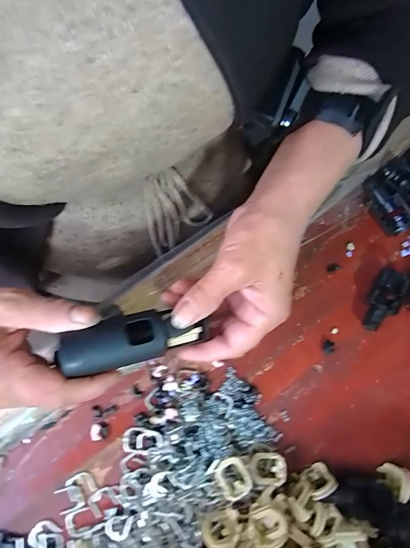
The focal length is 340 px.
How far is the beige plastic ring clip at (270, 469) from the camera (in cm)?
25.3
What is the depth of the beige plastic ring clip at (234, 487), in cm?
24.3
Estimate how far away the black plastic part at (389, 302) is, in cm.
28.4
